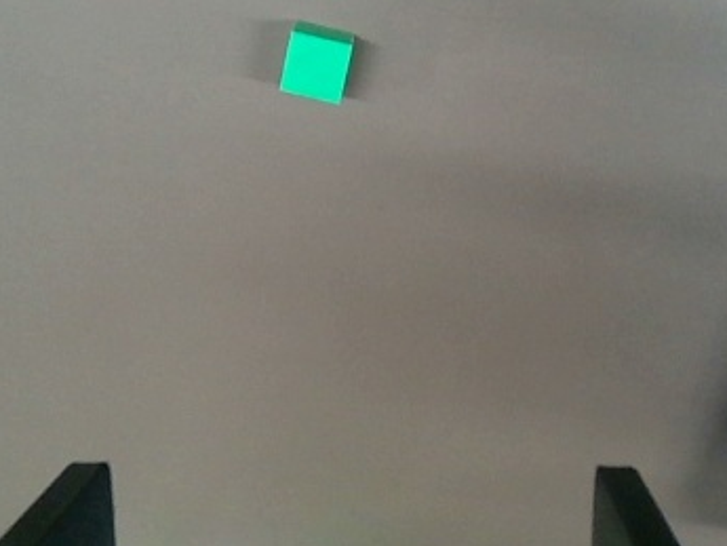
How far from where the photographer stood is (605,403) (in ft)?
1.915

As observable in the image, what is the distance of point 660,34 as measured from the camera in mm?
466

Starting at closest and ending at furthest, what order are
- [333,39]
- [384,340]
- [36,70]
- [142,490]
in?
[333,39]
[36,70]
[384,340]
[142,490]

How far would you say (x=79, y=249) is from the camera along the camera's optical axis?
0.540 m

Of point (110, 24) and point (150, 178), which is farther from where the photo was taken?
point (150, 178)

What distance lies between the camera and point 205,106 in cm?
49.5

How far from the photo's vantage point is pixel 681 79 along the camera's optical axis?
0.477 meters

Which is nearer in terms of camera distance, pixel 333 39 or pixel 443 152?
pixel 333 39

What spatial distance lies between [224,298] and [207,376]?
63 mm

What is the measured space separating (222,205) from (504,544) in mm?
344

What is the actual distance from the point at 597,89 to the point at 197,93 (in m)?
0.243

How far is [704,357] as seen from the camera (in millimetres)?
565

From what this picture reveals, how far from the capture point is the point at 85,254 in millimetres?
542

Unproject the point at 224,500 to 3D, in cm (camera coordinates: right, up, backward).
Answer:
(-10.3, -16.9, -63.0)

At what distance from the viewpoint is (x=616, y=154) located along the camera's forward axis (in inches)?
19.70

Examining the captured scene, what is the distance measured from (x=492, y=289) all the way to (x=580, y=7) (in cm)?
19.0

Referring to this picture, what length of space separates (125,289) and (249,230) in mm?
95

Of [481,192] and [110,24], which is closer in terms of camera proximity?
[110,24]

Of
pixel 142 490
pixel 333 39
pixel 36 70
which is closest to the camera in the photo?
pixel 333 39

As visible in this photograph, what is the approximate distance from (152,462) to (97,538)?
19.08 inches

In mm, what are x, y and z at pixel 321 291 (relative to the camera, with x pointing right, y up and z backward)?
(-27, -12, -549)

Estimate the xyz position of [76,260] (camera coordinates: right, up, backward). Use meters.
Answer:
(-0.187, 0.009, -0.544)

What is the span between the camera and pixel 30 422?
0.602m
